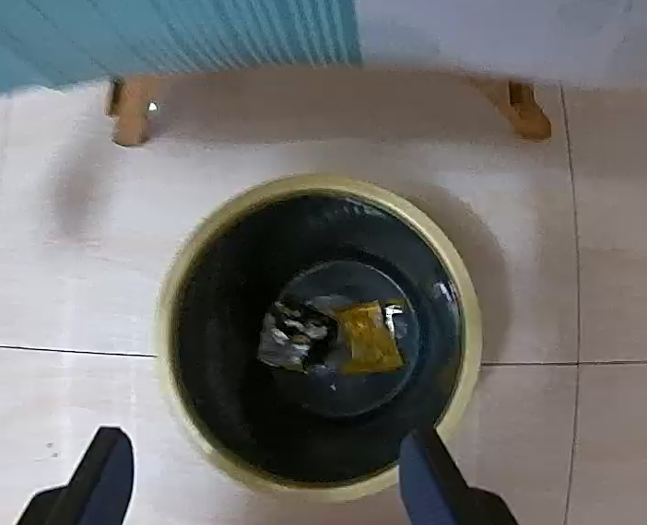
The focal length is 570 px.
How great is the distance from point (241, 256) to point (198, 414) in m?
0.151

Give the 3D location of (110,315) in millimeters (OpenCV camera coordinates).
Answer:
(-271, 67, 682)

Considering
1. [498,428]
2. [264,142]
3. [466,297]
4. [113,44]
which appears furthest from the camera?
[264,142]

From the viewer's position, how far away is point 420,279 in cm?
53.0

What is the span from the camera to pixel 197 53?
164 mm

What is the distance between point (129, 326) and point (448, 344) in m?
0.408

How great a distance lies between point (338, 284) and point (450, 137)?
0.224 metres

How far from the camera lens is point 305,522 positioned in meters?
0.623

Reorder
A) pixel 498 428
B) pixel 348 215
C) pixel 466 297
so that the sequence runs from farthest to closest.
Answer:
pixel 498 428 > pixel 348 215 > pixel 466 297

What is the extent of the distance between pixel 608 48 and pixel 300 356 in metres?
0.522

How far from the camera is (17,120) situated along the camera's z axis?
737 millimetres

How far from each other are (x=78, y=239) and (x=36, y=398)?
0.228 metres

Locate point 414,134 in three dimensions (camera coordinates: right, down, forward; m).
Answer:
(0.111, -0.155, 0.664)

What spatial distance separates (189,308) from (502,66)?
1.120ft

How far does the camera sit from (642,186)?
622 millimetres

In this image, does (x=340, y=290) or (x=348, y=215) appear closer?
(x=348, y=215)

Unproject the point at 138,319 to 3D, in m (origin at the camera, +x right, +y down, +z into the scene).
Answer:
(-0.230, 0.070, 0.677)

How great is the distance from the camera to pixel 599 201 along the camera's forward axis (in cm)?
62.8

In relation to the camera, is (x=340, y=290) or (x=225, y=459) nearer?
(x=225, y=459)

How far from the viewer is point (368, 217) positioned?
0.467 m

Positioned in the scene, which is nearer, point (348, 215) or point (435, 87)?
point (348, 215)

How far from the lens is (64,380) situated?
68.1cm

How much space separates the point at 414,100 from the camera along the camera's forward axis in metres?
0.669
